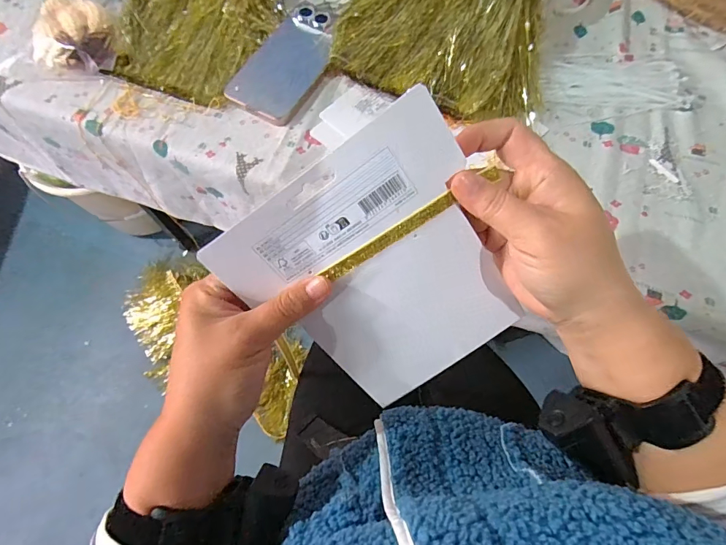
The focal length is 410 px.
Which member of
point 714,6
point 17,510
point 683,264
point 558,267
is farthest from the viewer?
point 17,510

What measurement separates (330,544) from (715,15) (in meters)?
0.653

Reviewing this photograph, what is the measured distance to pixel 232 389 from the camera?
24.0cm

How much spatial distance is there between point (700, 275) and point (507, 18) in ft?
0.956

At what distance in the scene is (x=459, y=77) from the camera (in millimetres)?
386

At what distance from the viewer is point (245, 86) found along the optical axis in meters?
0.417

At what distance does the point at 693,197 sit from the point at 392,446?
0.348 metres

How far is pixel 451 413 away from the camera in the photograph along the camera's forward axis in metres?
0.327

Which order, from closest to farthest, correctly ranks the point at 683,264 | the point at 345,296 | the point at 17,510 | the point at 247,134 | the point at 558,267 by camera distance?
the point at 558,267 → the point at 345,296 → the point at 683,264 → the point at 247,134 → the point at 17,510

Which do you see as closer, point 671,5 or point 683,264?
point 683,264

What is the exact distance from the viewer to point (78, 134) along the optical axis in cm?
42.7

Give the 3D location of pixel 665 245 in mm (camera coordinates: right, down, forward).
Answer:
(264, -24, 359)

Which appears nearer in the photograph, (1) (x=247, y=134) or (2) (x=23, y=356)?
(1) (x=247, y=134)

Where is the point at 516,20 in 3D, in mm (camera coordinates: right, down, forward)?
(149, -244, 398)

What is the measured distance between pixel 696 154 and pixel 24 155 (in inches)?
31.00

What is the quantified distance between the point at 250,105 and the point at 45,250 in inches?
42.10

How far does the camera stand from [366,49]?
0.402 meters

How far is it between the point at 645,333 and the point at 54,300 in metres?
1.336

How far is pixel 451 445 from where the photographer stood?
0.302 m

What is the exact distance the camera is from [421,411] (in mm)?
323

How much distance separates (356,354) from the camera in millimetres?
293

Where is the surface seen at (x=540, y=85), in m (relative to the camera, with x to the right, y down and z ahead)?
(0.183, -0.193, 0.423)

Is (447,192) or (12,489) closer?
(447,192)
